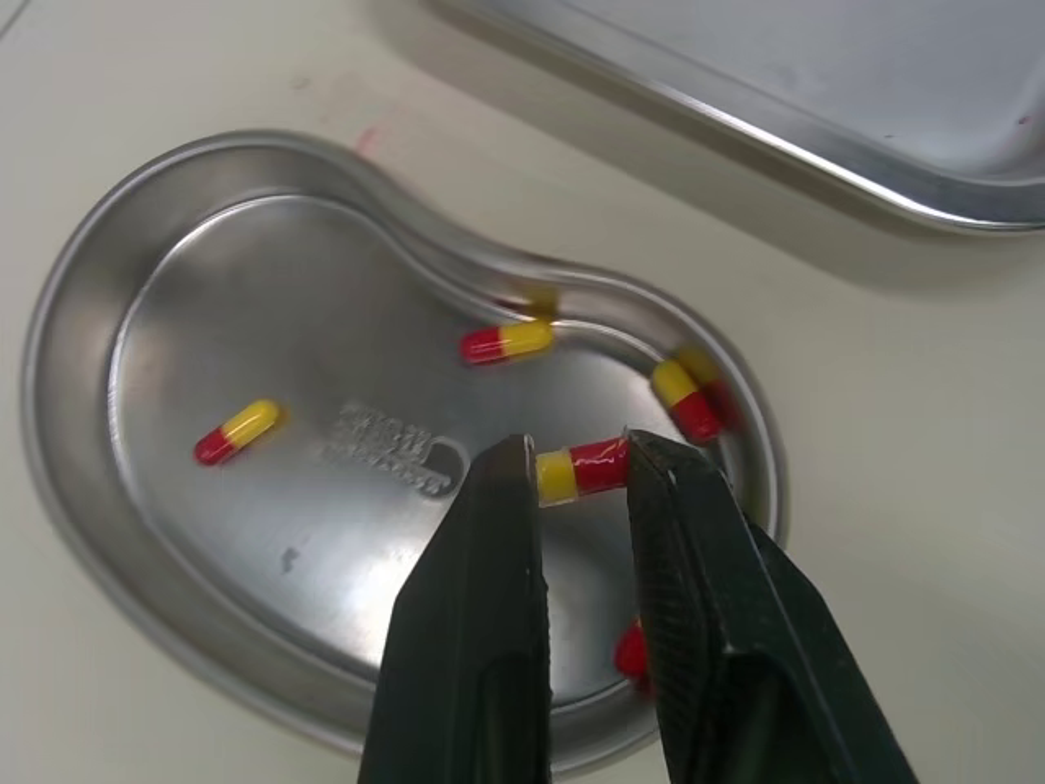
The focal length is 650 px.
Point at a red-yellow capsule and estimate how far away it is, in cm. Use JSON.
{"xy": [226, 440], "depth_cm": 16.2}
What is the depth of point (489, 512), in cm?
7.5
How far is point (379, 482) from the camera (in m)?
0.161
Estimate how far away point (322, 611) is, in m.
0.158
